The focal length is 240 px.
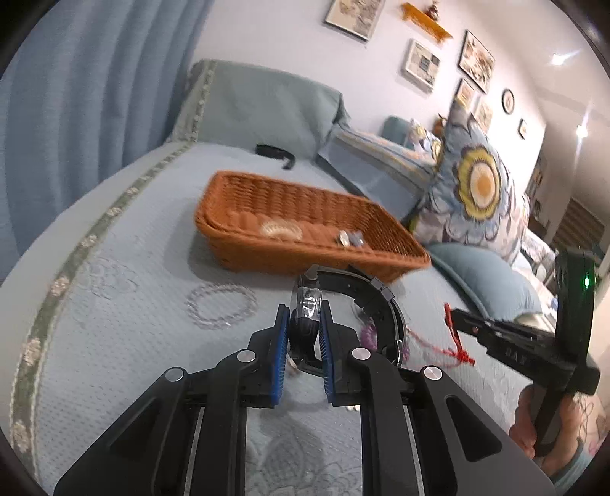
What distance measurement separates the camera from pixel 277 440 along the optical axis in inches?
4.68

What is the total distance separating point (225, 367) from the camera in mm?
71

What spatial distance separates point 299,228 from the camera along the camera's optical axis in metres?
0.357

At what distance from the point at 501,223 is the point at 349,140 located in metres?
0.719

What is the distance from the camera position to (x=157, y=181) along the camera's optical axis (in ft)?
1.323

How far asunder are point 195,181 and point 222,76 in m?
0.815

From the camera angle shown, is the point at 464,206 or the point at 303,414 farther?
the point at 464,206

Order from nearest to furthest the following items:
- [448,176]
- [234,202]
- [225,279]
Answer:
[225,279] → [234,202] → [448,176]

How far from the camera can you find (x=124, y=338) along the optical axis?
13.8 cm

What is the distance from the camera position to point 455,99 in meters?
0.392

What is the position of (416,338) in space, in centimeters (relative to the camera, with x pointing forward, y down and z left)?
(24.0, 10.1, -13.1)

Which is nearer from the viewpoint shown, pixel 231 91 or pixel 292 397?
pixel 292 397

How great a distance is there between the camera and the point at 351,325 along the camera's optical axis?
0.232 meters

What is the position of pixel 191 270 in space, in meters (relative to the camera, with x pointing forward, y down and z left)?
(0.230, 0.019, 0.121)

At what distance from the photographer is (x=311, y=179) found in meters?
0.745

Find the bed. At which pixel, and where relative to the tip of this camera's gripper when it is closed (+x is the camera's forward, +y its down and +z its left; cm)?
(114, 343), offset (-0.1, 3.8, 15.1)

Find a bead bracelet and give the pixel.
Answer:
[221,307]

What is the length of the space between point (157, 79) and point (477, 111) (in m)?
2.259

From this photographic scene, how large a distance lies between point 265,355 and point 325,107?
1.268m
